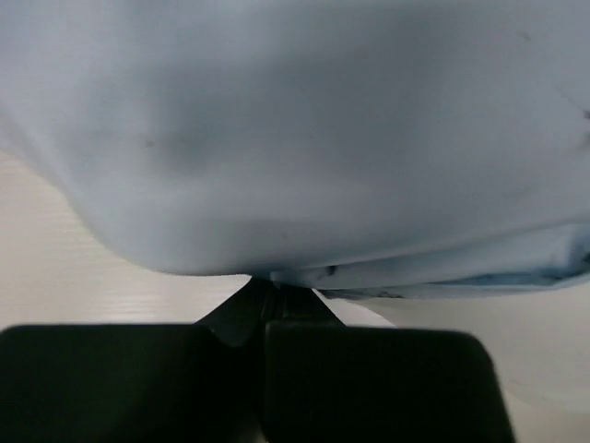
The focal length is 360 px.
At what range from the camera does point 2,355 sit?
32mm

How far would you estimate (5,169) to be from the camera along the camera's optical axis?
0.223 metres

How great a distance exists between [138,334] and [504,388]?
36.1 cm

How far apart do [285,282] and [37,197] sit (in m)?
0.205

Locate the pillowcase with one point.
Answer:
(313,138)

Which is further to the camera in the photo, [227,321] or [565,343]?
[565,343]

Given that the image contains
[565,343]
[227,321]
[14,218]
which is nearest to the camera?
[227,321]

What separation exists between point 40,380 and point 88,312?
0.252 meters

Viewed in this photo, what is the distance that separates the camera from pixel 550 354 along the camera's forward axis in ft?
0.993

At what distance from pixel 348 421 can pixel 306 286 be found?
0.250 ft

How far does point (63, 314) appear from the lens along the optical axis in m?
0.245

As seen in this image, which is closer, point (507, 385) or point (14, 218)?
point (14, 218)

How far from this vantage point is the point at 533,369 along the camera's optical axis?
0.998 feet

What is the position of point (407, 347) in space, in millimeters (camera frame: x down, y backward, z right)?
(11, -33, 10)

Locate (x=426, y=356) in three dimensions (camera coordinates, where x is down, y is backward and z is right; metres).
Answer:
(0.012, -0.032, 0.012)

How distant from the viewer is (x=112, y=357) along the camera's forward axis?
0.032 m

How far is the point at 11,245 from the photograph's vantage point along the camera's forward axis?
23.2 centimetres

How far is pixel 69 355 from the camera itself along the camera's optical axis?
32mm
